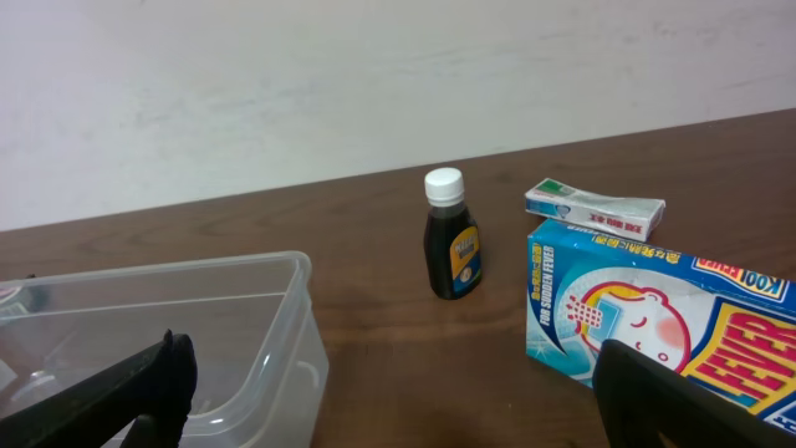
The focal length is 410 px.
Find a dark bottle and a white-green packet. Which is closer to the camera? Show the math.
Dark bottle: pixel (450, 249), depth ≈ 32.8 cm
White-green packet: pixel (592, 208), depth ≈ 38.8 cm
Compare the depths: 32.8 < 38.8
Closer: dark bottle
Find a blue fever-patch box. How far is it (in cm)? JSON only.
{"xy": [658, 310], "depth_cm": 20.6}
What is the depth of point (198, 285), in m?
0.31
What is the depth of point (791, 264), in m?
0.32
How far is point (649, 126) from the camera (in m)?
0.57
